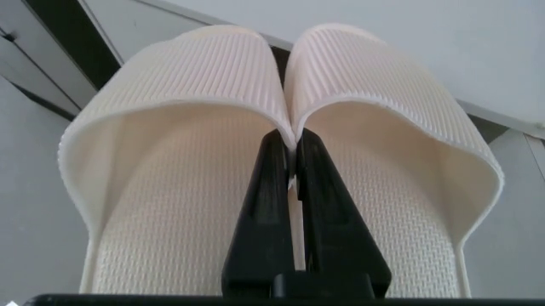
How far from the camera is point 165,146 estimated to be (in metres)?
0.213

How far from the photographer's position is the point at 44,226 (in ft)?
3.642

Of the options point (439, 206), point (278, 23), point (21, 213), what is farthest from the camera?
point (21, 213)

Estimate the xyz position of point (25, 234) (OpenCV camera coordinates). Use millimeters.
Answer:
(-982, 330, 1098)

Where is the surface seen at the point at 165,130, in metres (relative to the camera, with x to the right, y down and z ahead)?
(-0.080, -0.016, 0.210)

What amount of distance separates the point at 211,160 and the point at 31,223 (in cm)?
133.9

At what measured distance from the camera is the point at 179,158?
20.9 cm

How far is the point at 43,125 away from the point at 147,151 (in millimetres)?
1566

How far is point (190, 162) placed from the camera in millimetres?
206

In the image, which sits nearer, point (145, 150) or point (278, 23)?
point (145, 150)

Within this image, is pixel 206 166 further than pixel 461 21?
No

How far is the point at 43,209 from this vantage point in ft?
3.765

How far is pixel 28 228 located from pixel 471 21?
1.532 m

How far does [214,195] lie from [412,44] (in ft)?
1.063

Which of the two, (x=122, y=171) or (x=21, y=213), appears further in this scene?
(x=21, y=213)

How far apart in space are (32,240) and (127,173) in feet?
4.120

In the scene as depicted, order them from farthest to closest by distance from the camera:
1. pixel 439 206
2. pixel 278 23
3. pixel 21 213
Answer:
pixel 21 213 > pixel 278 23 > pixel 439 206

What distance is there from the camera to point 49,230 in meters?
1.101

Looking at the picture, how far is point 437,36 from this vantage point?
37.0cm

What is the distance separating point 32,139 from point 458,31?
170.5 centimetres

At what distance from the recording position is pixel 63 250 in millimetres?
1062

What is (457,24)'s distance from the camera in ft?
1.262

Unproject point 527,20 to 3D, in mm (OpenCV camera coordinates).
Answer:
(358, -183, 388)
